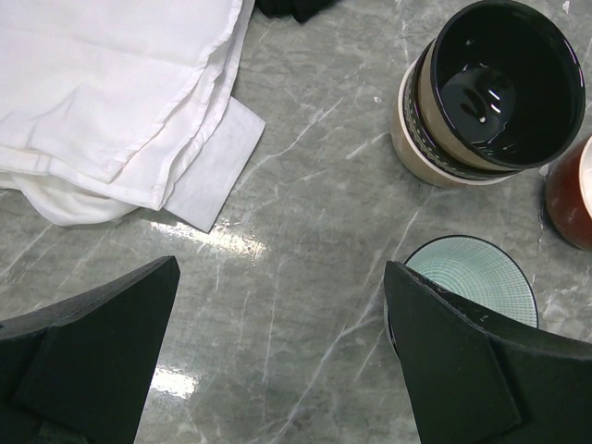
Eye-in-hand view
Operator: What's the distance from my viewpoint to the spot at pixel 580,218 in centimetres?
Robot: About 28.2 centimetres.
Operator: Could you work out the distance between the spot at pixel 16,205 and the spot at pixel 83,326 in centimetres?
Robot: About 25.4 centimetres.
Operator: Tell me how far into the scene the spot at pixel 230,32 sits, measured from the camera. Give it in centimetres.
Robot: About 29.3 centimetres.
Operator: How far into the scene is the spot at pixel 351,222, counting from the camera in centimetres?
Robot: About 31.0 centimetres.
Operator: Compute the depth of the spot at pixel 497,115 in camera coordinates. Give it in centimetres.
Robot: About 27.3 centimetres.
Operator: distance camera the spot at pixel 83,326
Give it in centimetres.
Robot: About 8.4 centimetres.
Operator: What is the distance between the camera and the spot at pixel 276,184 in centimetres?
Robot: About 30.6 centimetres.
